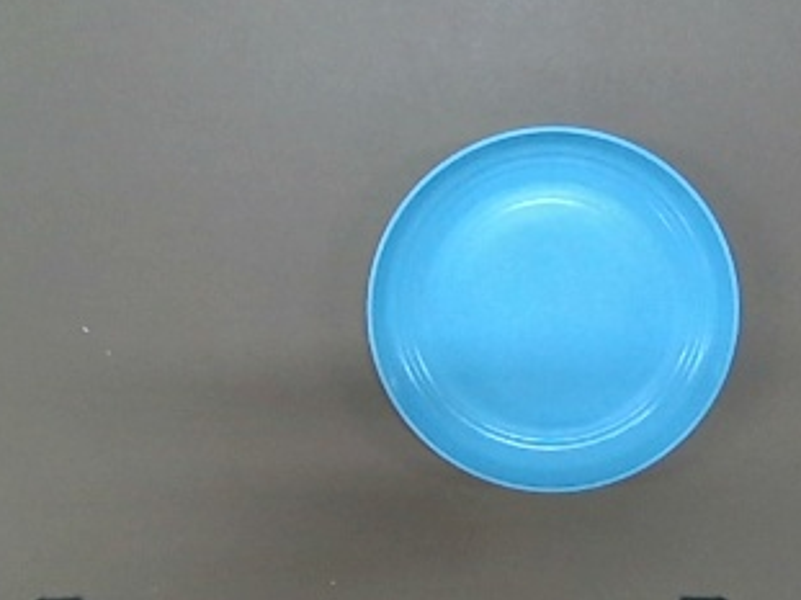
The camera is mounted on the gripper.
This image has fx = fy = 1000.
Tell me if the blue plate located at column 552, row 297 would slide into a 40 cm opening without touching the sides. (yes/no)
Yes.
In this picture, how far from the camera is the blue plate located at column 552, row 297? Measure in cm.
55
